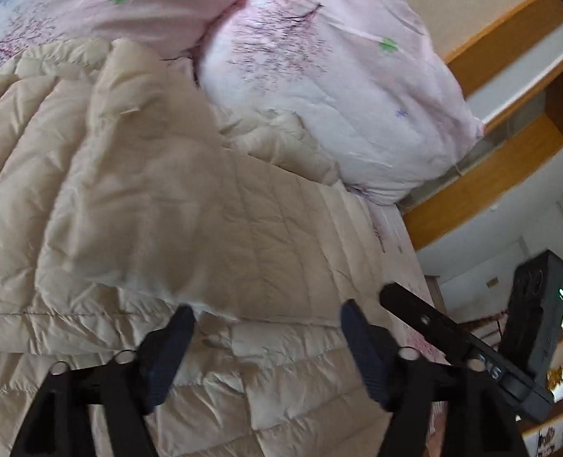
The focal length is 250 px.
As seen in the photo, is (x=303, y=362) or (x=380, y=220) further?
(x=380, y=220)

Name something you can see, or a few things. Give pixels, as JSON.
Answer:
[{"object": "wooden ledge", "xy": [495, 171]}]

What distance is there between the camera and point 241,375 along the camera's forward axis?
0.391ft

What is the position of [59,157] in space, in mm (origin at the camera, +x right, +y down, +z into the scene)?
(-137, -47, 109)

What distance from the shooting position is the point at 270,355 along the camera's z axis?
13.8 centimetres

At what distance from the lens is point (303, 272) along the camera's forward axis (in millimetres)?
204

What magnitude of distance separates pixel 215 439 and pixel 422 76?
1.411ft

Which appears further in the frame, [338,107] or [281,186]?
[338,107]

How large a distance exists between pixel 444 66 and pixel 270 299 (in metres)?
0.384

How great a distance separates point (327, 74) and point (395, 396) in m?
0.341

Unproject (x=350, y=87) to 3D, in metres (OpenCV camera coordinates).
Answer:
(0.096, -0.194, 0.300)

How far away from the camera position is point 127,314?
10.0 cm

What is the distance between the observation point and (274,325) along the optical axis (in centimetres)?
15.5

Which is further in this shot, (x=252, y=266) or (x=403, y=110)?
(x=403, y=110)

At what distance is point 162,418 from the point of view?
80 mm

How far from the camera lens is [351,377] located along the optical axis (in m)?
0.171

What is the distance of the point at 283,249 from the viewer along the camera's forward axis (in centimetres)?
20.3
